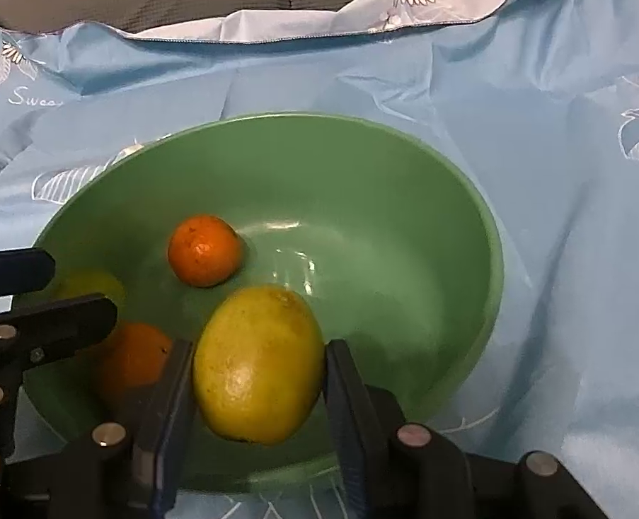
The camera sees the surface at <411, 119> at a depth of 38.6 cm.
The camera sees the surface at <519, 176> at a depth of 32.6 cm.
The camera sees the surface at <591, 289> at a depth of 22.0 cm.
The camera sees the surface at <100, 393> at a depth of 16.0 cm.
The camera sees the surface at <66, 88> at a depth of 49.3 cm.
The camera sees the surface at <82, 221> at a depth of 20.1 cm.
